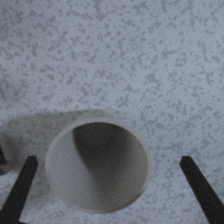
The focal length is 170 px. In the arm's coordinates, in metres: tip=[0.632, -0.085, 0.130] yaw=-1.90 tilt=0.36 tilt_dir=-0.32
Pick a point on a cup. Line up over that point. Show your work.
Cup: pixel (98, 163)
Where the gripper would land: (104, 130)
Error right in the image ~ -0.006 m
Error up in the image ~ -0.028 m
Image right, in the arm's axes = (cos(yaw), sin(yaw)) = (cos(-1.90), sin(-1.90)) = (-0.323, -0.946)
Image up, in the arm's axes = (-sin(yaw), cos(yaw)) = (0.946, -0.323)
Move = error right * image right + error up * image up = -0.006 * (-0.323, -0.946) + (-0.028) * (0.946, -0.323) = (-0.025, 0.015) m
Goal = tip + move = (0.632, -0.085) + (-0.025, 0.015) = (0.607, -0.070) m
Distance to move = sqrt((-0.025)**2 + 0.015**2) = 0.029 m
Already lined up (within 0.02 m)? 0.029 >= 0.02, so no
